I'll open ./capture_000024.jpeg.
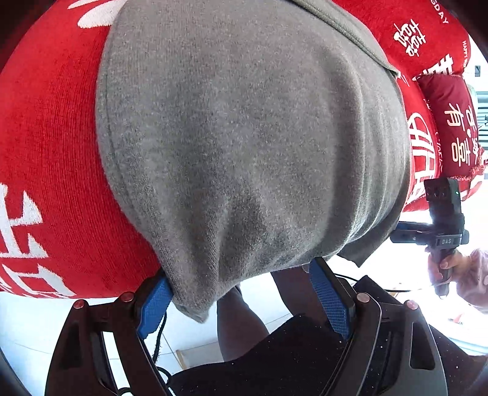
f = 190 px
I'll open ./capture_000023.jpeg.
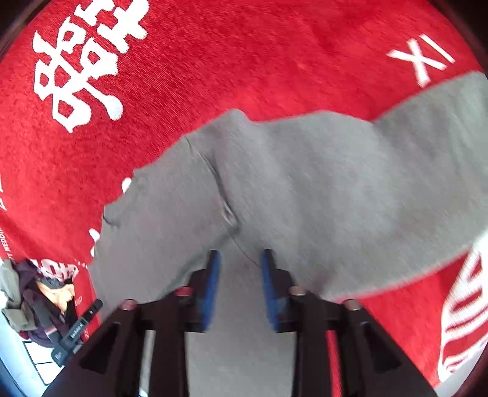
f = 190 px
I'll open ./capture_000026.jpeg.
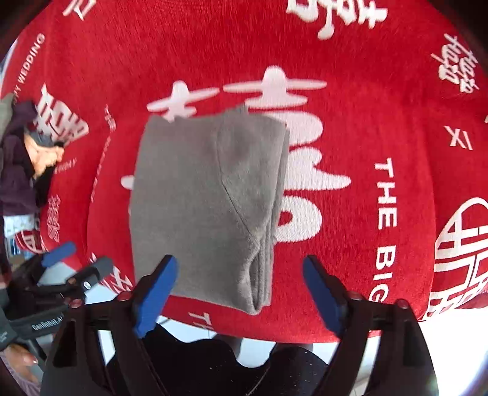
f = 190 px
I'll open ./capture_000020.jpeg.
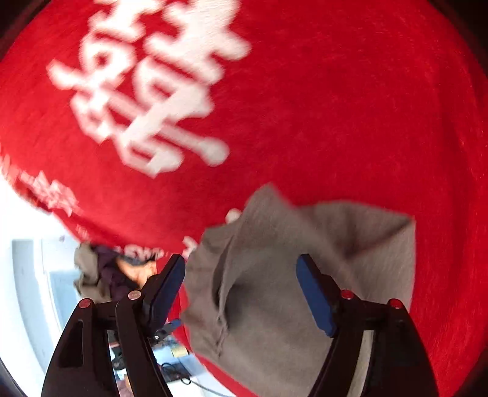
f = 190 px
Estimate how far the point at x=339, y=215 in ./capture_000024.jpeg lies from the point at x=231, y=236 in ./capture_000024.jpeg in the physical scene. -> 3.0 in
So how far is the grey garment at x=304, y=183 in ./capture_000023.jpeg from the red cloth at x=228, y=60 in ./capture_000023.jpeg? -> 6.3 in
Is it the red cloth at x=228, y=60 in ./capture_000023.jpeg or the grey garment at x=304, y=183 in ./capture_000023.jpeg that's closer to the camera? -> the grey garment
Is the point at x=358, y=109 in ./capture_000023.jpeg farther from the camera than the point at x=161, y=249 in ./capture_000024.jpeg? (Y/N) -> Y
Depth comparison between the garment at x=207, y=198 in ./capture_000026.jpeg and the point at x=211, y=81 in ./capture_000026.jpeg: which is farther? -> the point at x=211, y=81 in ./capture_000026.jpeg
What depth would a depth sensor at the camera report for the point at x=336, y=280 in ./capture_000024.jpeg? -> 3.3 in
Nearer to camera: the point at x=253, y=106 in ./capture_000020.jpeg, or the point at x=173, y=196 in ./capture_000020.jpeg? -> the point at x=253, y=106 in ./capture_000020.jpeg
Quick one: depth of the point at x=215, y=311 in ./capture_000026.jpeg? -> 10.4 in
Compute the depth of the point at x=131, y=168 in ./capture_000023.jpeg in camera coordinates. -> 10.2 in
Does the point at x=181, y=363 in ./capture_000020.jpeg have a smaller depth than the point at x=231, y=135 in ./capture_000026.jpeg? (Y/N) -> N
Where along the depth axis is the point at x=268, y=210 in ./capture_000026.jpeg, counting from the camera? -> 7.8 in
